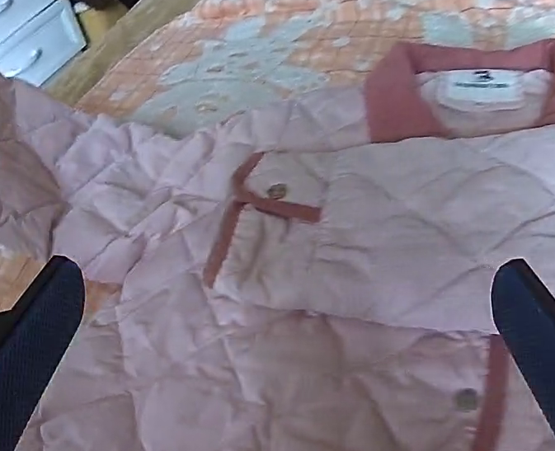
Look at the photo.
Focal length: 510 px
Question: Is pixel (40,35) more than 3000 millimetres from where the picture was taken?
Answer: nope

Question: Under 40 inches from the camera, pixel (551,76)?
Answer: yep

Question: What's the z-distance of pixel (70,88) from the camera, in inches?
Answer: ~29.1 inches

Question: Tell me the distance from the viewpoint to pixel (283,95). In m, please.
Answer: ~0.580 metres

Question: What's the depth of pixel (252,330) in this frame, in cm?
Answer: ~34.7 centimetres

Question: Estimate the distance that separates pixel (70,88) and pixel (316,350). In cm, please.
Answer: ~61.8 centimetres

